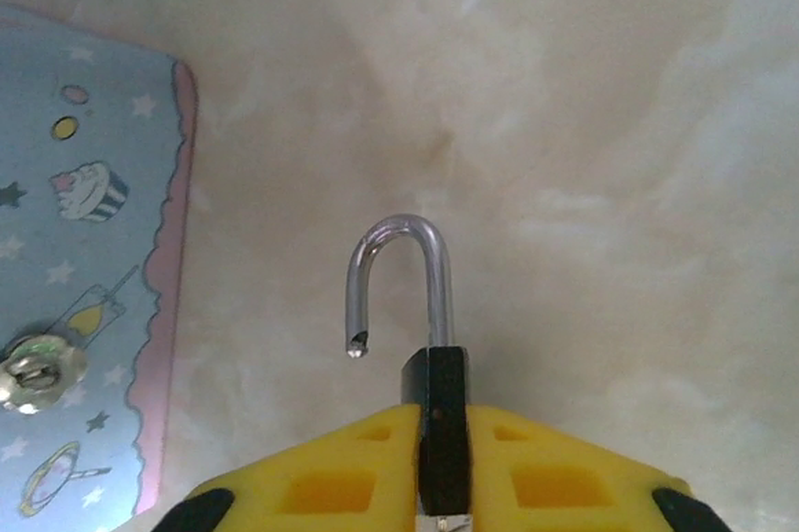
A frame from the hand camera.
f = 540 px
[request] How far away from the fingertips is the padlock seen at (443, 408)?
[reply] roughly 0.7 centimeters
